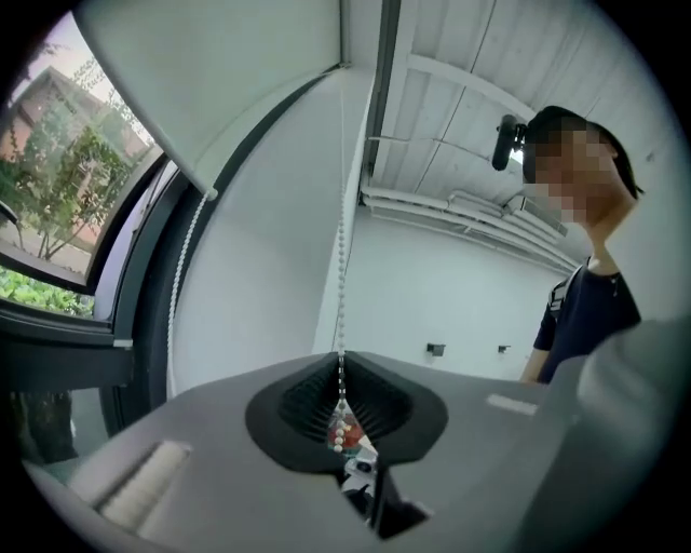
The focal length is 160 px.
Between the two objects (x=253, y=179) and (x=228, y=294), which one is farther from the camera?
(x=253, y=179)

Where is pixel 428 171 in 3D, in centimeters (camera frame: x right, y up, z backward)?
(95.7, 113.4, -150.7)

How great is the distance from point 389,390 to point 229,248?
26.4 centimetres

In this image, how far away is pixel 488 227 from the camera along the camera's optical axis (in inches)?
62.69

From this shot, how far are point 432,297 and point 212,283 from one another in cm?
196.1

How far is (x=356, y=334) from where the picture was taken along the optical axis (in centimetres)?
162.3

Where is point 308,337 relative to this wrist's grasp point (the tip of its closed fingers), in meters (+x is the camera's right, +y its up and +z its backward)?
(-0.047, -0.022, -0.075)

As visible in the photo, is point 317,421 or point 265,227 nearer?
point 317,421

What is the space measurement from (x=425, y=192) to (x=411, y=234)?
576 millimetres

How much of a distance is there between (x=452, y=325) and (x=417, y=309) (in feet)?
1.608

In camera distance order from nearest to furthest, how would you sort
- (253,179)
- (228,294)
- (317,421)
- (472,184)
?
1. (317,421)
2. (228,294)
3. (253,179)
4. (472,184)

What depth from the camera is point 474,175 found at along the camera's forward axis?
1.345m

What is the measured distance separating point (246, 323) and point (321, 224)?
6.65 inches

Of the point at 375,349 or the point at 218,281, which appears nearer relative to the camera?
the point at 218,281

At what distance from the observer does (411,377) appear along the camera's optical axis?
68 mm

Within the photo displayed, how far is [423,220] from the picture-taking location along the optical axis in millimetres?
1901

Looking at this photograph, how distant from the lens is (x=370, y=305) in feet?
5.586

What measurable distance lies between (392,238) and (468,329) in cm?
143.9

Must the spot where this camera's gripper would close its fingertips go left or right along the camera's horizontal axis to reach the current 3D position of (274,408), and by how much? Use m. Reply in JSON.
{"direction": "left", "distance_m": 0.033}

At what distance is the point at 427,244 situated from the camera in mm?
1891

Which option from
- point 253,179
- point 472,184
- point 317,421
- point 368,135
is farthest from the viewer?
point 472,184

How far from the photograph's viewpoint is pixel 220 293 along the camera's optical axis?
0.201 metres

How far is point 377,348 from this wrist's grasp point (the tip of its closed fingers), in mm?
1673

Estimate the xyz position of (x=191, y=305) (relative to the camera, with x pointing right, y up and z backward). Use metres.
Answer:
(-0.228, -0.048, -0.195)

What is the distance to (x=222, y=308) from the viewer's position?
0.195 meters

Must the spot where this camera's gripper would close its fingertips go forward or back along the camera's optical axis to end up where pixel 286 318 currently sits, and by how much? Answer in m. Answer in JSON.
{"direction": "forward", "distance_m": 0.081}

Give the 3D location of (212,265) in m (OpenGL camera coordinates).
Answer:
(-0.198, 0.013, -0.213)
